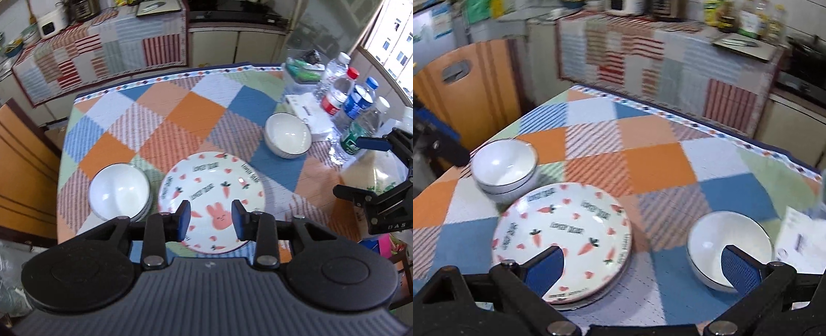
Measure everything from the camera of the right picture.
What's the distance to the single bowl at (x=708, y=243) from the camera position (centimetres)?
35.7 centimetres

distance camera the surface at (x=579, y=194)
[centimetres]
42.9 centimetres

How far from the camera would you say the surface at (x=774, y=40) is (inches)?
48.7 inches

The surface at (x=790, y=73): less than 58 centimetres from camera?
no

